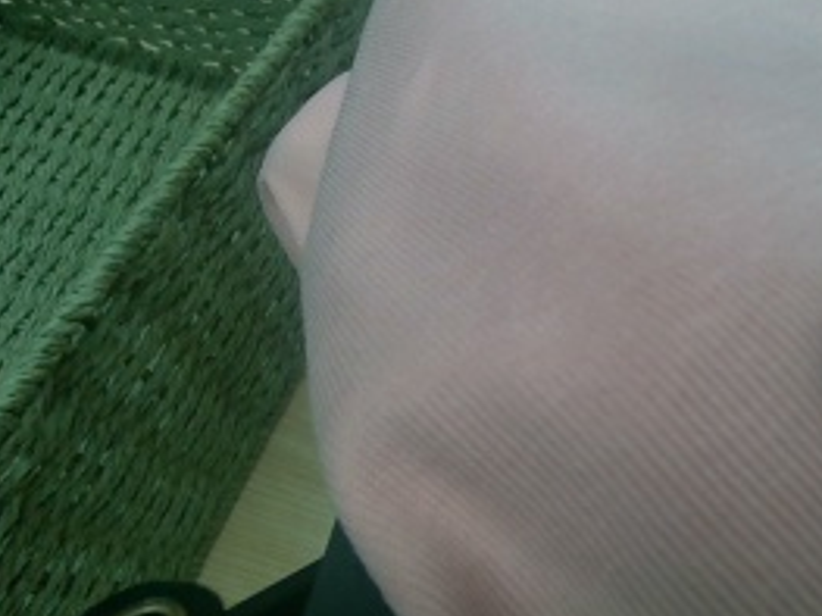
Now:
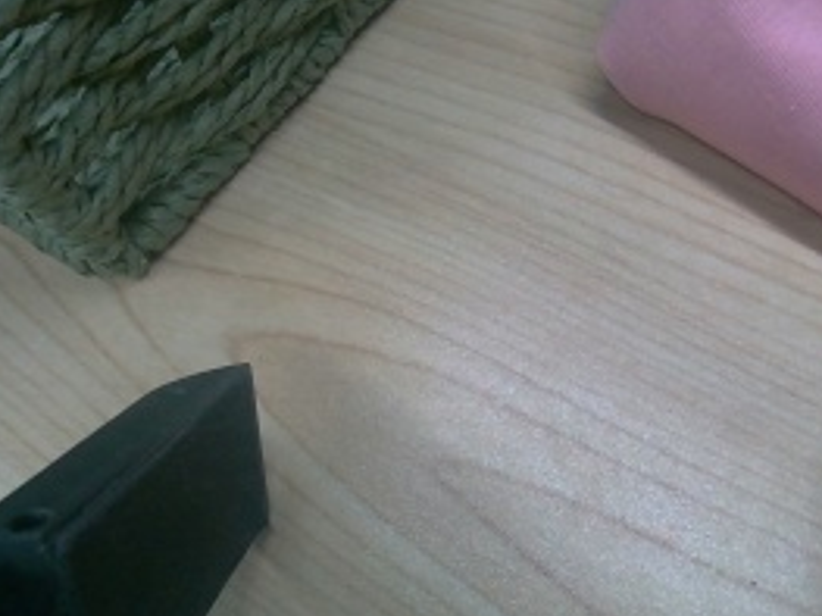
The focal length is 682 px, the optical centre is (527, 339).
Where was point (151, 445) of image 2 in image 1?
on the gripper
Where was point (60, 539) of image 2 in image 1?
on the gripper
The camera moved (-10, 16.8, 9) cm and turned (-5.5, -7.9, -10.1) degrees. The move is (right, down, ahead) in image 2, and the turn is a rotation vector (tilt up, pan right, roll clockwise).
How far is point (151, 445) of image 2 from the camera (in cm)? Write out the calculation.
Same point in image 1: it moves with the camera, so can't triangulate
Estimated depth ≈ 6.5 cm
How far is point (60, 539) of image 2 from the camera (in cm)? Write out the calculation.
Same point in image 1: it moves with the camera, so can't triangulate
Estimated depth ≈ 5.3 cm
